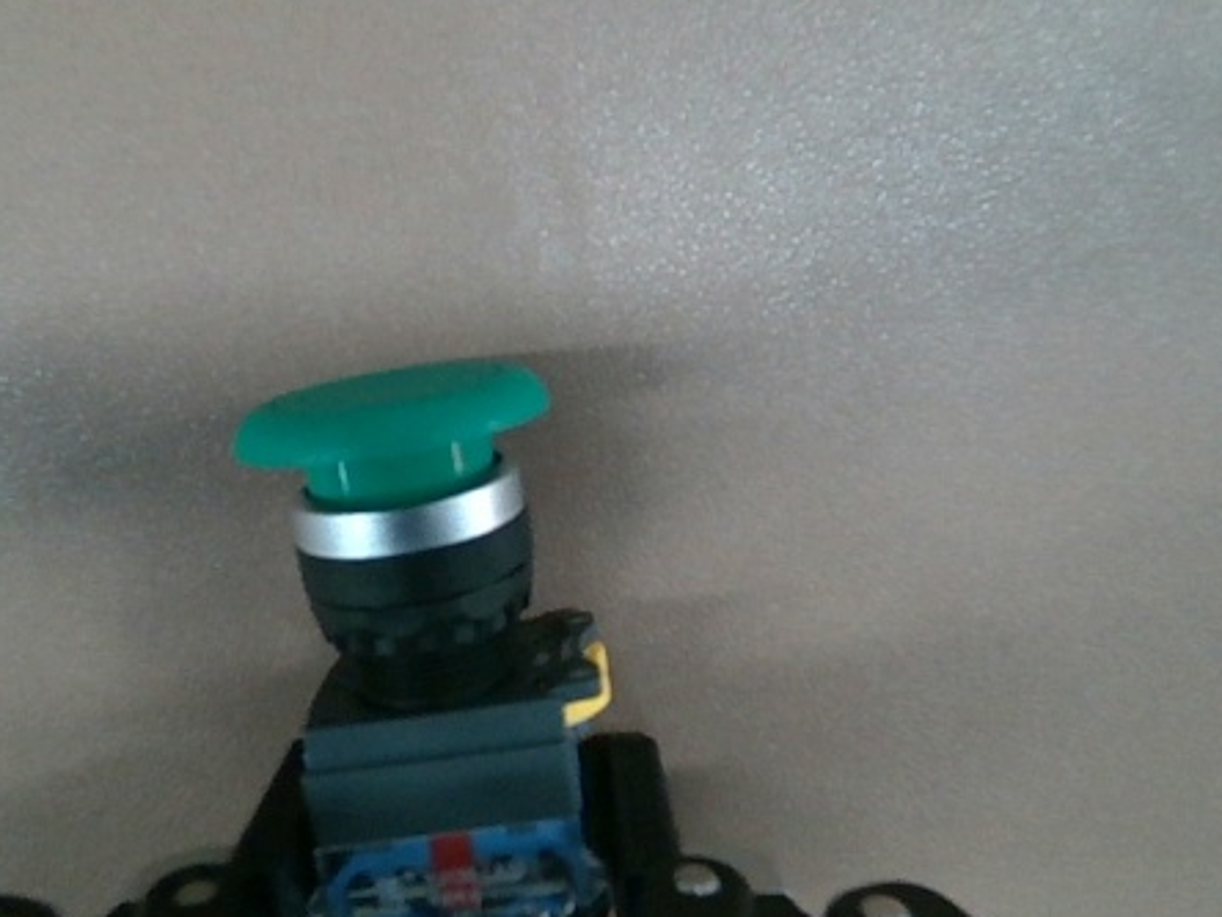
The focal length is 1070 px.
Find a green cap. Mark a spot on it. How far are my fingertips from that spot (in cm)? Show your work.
Where the fingertips would meet: pixel (473, 794), depth ≈ 16.4 cm
Green cap: pixel (392, 433), depth ≈ 12.2 cm
Ahead = object depth − fingertip depth = 12.2 − 16.4 = -4.2 cm
Right of the fingertips ≈ -0.6 cm
Down from the fingertips ≈ -5.7 cm
Distance = √(ahead² + right² + down²) = √((-4.2)² + (-0.6)² + (-5.7)²) = 7.1 cm
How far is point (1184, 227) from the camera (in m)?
0.147
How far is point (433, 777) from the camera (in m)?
0.125
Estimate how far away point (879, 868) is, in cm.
15.8
